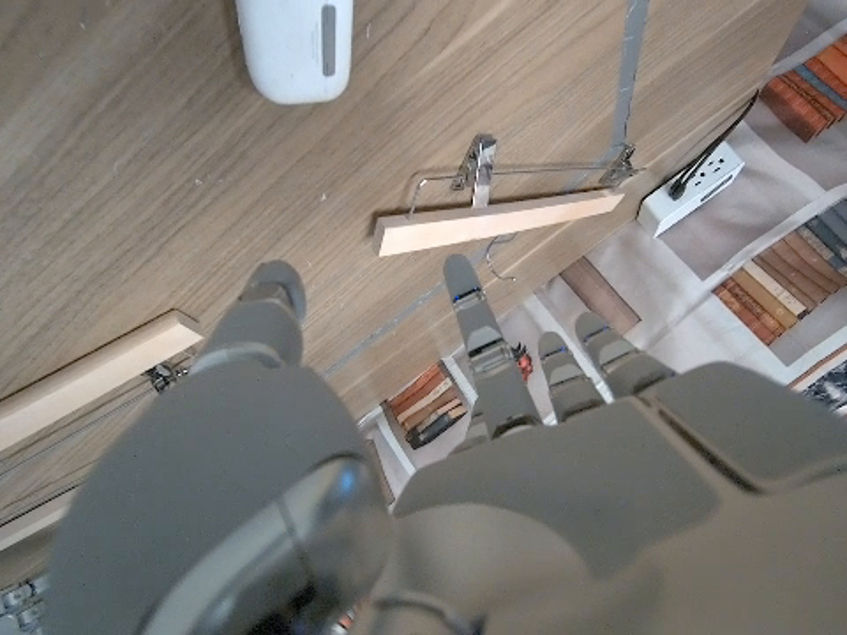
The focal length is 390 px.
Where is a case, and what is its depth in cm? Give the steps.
Location: (299, 44)
Edge pixels: (244, 52), (350, 52)
Span in pixels = 350 - 244 = 106 px
Actual span: about 4.2 cm
Distance from the camera = focal length * actual span / span in pixels = 390 * 4.2 / 106 = 15.5 cm
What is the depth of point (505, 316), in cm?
71.0
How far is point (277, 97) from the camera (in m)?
0.173
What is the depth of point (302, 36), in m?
0.156
